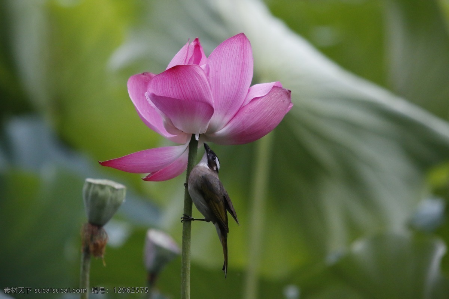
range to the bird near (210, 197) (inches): 31.0
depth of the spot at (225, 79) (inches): 33.1
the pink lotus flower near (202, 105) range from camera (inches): 32.4
